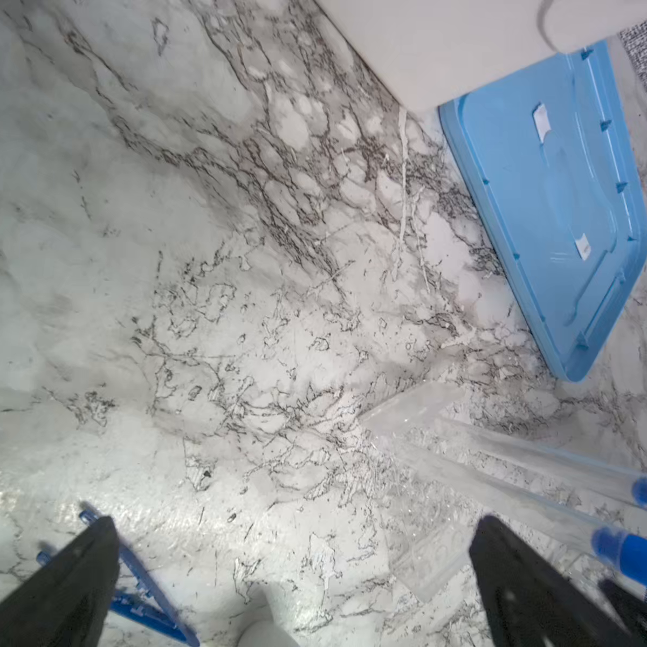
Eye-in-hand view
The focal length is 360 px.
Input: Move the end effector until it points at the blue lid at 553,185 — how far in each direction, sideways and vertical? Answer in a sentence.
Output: The sideways and vertical offset from the gripper's axis to the blue lid at 553,185 is 11 inches right and 2 inches up.
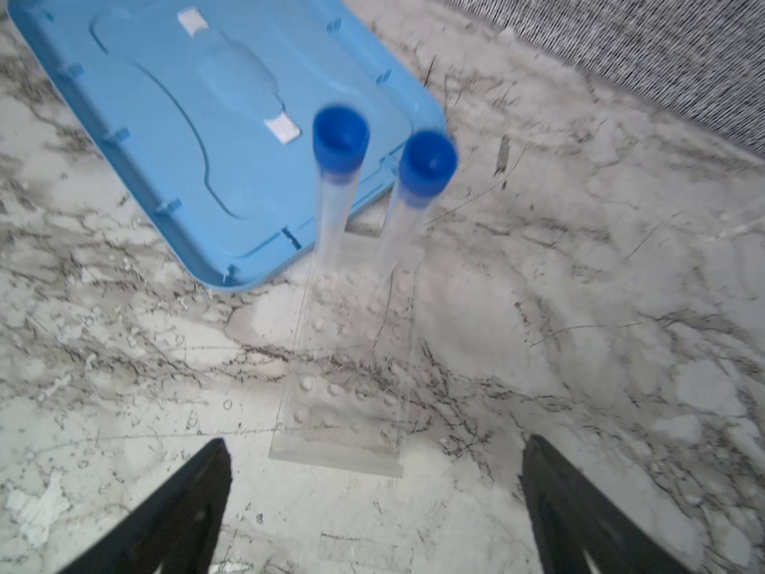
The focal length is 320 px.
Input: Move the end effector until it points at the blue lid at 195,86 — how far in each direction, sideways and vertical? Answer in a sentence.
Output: The sideways and vertical offset from the gripper's axis to the blue lid at 195,86 is 6 inches left and 4 inches up.
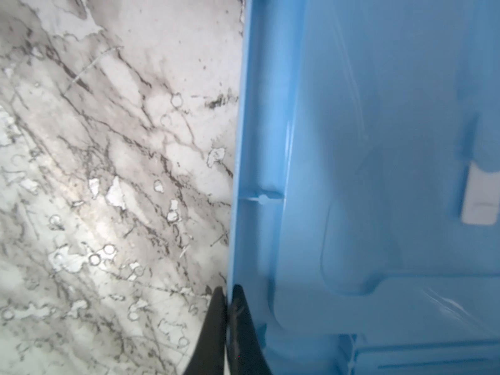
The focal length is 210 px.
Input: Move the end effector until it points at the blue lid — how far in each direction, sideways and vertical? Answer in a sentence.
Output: The sideways and vertical offset from the gripper's axis to the blue lid is 3 inches right and 1 inch up.
